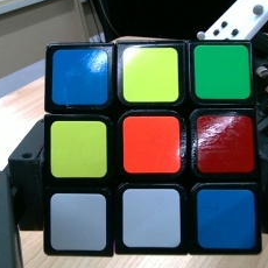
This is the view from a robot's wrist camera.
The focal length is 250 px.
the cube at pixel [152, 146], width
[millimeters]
63 mm
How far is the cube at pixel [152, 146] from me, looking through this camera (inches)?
3.0 in
